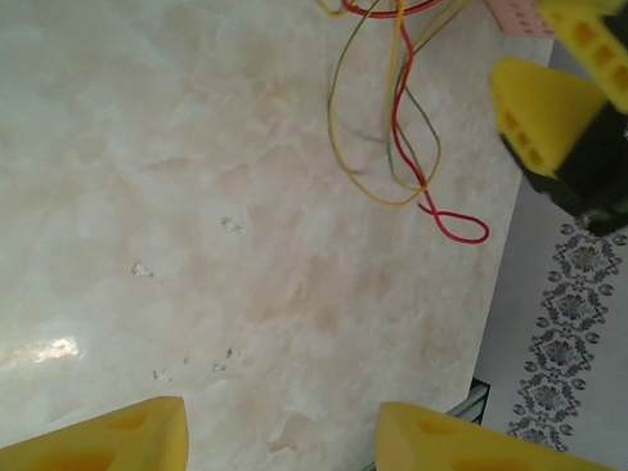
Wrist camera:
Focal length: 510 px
**Which lies at the greater depth: the spot at pixel (323, 72) or the spot at pixel (18, 142)? Answer in JSON.**
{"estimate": "spot at pixel (323, 72)"}

**Which lies at the greater depth: the spot at pixel (70, 412) or the spot at pixel (281, 55)? Answer in JSON.**
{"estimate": "spot at pixel (281, 55)"}

**What's the distance to the spot at pixel (230, 169) from the camera position? In centimeters, please. Roughly is fine. Answer in JSON.**
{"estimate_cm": 24}

**Less than 60 cm between the lens and the spot at pixel (225, 220)? Answer in JSON.**
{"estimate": true}

**Could you estimate how far the spot at pixel (193, 402) is from the camera? In centimeters, please. Roughly is fine. Answer in JSON.**
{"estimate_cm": 25}

